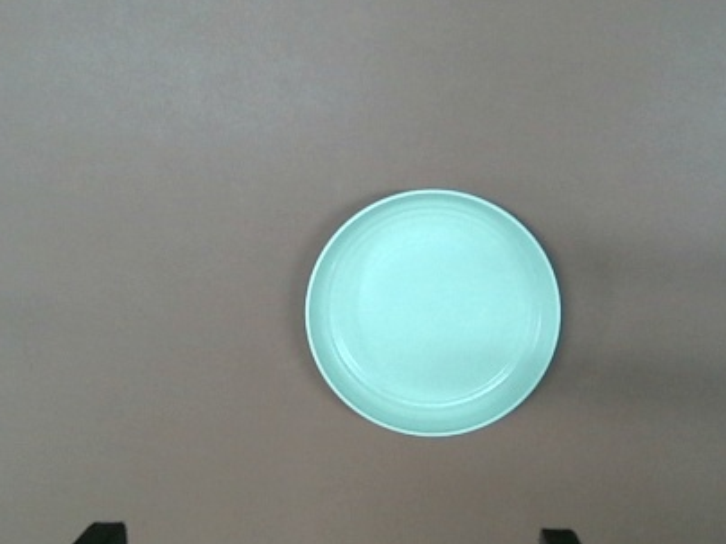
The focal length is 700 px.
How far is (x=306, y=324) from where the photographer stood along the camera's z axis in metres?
0.55

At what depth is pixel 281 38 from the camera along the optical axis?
21.23 inches

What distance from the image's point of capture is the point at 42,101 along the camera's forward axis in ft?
1.84

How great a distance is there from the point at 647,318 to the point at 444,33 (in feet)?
0.91

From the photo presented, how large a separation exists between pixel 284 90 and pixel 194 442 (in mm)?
307

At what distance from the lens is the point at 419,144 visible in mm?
546

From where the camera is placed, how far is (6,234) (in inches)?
22.96

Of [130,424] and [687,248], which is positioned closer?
[687,248]

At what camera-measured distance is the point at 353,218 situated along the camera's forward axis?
0.53 m

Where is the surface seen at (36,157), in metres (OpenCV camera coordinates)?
(-0.263, -0.092, 0.569)

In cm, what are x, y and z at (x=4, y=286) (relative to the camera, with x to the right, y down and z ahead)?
(-30.2, 1.2, 59.2)

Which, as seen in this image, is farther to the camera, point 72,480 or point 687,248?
point 72,480

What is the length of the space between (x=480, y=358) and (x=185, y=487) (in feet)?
0.93

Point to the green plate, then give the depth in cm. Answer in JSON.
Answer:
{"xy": [433, 311], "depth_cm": 56.3}

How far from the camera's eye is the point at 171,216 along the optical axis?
1.870 ft

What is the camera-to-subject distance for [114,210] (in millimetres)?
573

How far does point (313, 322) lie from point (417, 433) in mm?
123

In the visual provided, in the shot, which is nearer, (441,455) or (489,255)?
(489,255)
